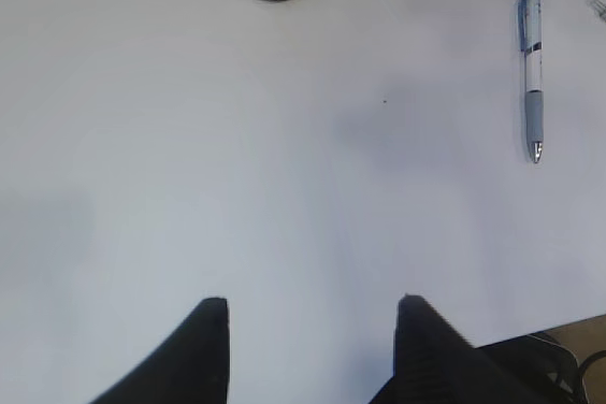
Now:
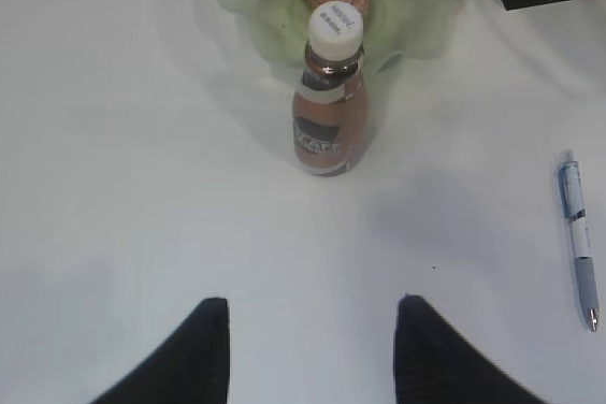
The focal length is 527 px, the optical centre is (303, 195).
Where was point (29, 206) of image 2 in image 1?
out of view
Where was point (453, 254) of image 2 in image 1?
[406, 87]
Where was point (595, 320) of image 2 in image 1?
[539, 154]
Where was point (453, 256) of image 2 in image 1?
[405, 89]
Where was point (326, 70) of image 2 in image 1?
out of view
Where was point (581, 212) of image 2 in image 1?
[538, 44]
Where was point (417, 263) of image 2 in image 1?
[368, 97]
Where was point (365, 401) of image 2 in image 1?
[310, 229]
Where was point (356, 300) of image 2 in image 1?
[304, 133]
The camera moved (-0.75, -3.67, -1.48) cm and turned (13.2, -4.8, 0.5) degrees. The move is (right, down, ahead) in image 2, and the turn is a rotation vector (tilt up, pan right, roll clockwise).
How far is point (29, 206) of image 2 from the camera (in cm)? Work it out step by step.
Match in image 1: out of view, so can't triangulate
Depth ≈ 44.5 cm
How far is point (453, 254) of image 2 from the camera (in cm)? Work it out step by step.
Match in image 1: (406, 87)
Lens distortion: small
Without the rotation = (406, 87) rotated by (-13.2, 4.8, -0.5) degrees = (450, 208)
Shift in y = 208 - 254 = -46 px
Pixels from centre = 208 - 195 = 13 px
Depth = (focal length × move down - pixels from centre × move ahead) / shift = (527 × (-3.67) - 13 × (-1.48)) / (-46) = (-1934.09 - (-19.24)) / (-46) = -1914.85 / (-46) = 41.6 cm
